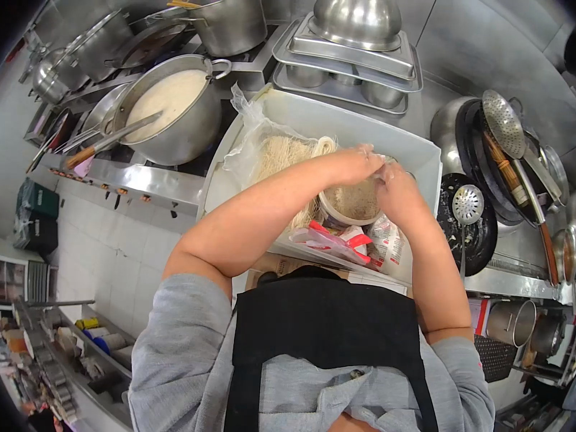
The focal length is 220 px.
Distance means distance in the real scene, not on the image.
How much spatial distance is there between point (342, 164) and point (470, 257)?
20.94 inches

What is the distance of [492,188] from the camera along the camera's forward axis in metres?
0.454

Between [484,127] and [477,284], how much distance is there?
49.3cm

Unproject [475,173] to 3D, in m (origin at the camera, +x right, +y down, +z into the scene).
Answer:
(0.559, -0.137, 0.482)

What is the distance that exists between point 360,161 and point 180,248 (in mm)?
264

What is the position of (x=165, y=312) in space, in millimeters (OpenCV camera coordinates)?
(-120, 91, 177)

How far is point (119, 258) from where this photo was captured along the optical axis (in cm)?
136.3

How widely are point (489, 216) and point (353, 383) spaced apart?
25.69 inches

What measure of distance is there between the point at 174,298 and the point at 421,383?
10.38 inches

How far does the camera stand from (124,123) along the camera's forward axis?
1.592ft

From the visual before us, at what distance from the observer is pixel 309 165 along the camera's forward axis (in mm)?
268

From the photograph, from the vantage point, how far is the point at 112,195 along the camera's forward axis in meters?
1.216

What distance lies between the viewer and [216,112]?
1.844 feet

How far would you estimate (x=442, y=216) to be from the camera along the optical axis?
1.686 ft

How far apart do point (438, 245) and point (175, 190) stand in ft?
2.691

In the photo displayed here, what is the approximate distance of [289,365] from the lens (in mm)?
158

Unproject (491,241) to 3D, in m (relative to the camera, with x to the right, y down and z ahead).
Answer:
(0.564, 0.066, 0.421)

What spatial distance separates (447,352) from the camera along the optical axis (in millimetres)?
190
